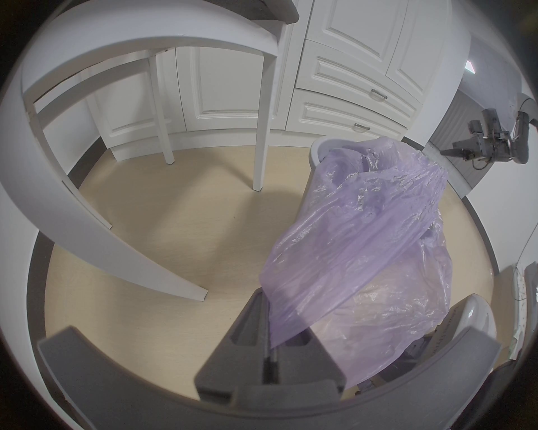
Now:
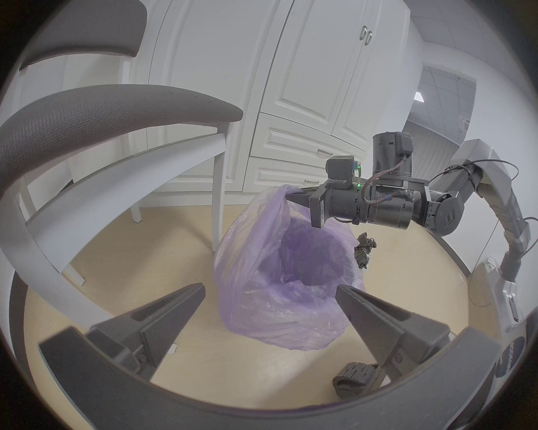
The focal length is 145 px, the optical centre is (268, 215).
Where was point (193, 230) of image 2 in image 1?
[231, 169]
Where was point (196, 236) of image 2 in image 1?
[234, 174]
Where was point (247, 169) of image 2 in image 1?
[292, 103]
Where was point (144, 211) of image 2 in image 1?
[177, 153]
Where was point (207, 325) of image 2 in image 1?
[245, 269]
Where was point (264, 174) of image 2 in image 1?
[311, 111]
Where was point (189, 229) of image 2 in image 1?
[227, 168]
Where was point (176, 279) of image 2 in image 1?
[211, 217]
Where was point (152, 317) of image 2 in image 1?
on the gripper
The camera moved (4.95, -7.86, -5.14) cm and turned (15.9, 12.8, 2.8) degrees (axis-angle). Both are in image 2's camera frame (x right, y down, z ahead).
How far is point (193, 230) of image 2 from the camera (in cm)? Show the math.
Match in image 1: (231, 169)
Lens distortion: too large to triangulate
Depth by eye ≈ 53.1 cm
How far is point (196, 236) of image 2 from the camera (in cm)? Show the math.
Match in image 1: (234, 174)
Lens distortion: too large to triangulate
Depth by eye ≈ 51.4 cm
